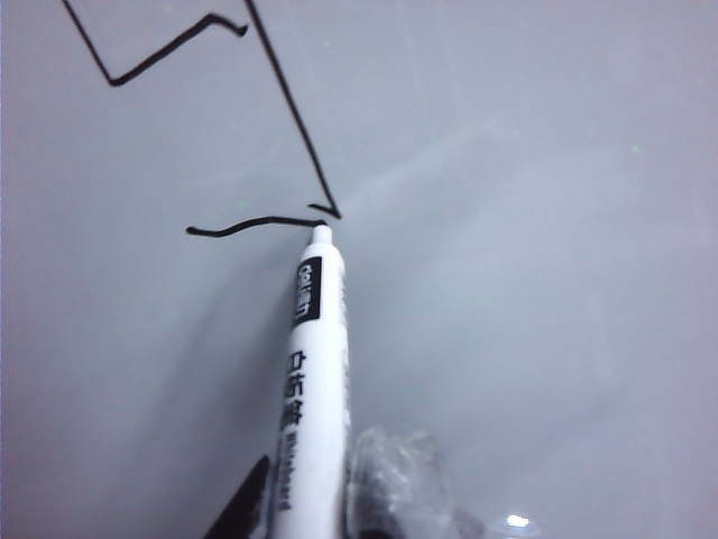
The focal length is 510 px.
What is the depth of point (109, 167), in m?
0.17
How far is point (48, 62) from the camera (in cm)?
15.8
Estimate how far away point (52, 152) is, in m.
0.17
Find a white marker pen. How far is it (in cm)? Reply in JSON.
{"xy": [310, 480], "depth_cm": 8.7}
